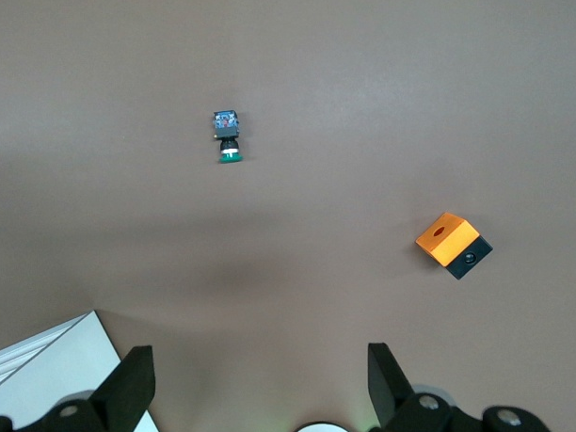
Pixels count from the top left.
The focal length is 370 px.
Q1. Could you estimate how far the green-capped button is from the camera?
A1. approximately 22.8 inches

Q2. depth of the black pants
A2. no black pants in view

